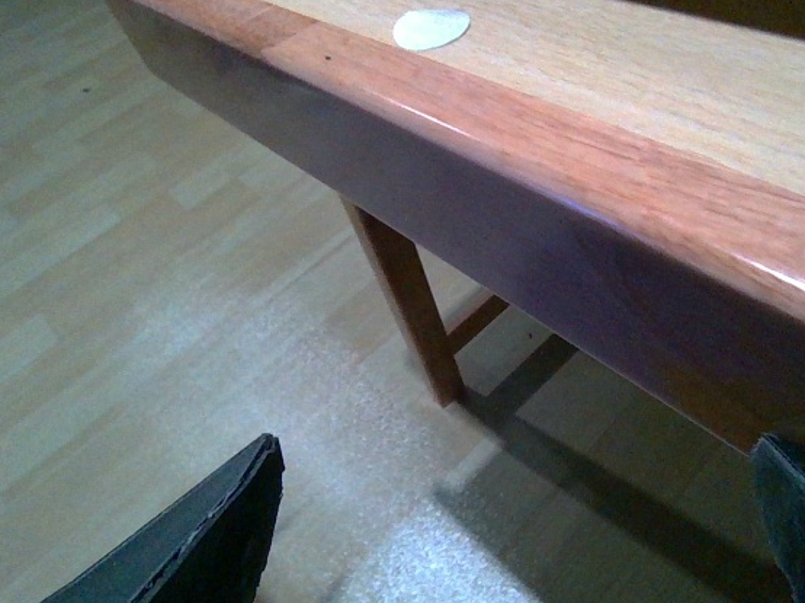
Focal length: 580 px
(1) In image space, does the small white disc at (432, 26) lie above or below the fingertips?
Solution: above
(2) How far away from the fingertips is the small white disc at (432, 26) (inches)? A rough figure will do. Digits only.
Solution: 6
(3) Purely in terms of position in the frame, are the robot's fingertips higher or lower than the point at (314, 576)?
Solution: higher
